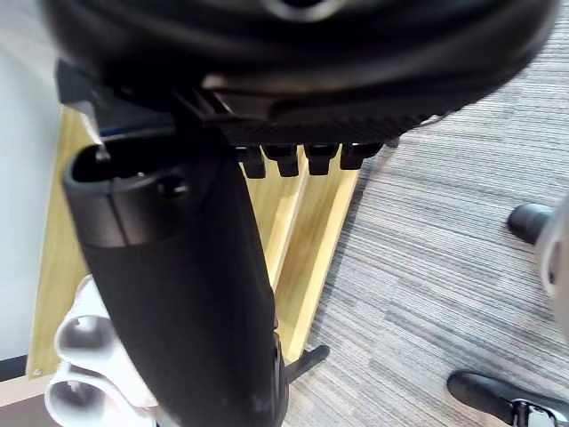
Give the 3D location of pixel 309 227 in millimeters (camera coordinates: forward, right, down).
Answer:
(586, 44, 23)

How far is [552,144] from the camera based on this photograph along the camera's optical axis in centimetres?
44.8

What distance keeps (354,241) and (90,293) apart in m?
0.51

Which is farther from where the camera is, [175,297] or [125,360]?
[125,360]

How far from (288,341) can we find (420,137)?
52.8 centimetres

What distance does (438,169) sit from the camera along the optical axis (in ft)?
1.80

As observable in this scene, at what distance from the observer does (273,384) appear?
78 millimetres

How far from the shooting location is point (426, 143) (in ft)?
1.85

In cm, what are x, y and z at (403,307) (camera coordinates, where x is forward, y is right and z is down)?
(57.4, 24.3, 19.4)

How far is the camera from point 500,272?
48.3 centimetres

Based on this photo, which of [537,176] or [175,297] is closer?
[175,297]

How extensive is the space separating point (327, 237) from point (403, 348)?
28.4 cm

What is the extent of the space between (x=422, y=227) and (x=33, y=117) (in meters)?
0.65

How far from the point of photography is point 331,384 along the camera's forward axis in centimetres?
65.9

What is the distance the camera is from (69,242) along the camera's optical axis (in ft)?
1.23

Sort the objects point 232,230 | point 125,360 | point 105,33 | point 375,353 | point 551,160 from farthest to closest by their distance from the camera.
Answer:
point 375,353 > point 551,160 > point 125,360 > point 232,230 > point 105,33

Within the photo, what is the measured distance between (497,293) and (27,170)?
2.453 ft

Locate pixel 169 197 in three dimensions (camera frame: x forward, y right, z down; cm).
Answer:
(4.9, -2.2, -0.4)

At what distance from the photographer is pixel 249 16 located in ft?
0.12

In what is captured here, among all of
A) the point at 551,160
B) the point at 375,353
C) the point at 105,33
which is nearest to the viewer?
the point at 105,33

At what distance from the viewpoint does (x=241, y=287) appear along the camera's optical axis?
62mm

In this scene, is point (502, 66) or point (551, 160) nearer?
point (502, 66)

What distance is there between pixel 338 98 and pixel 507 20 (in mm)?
26
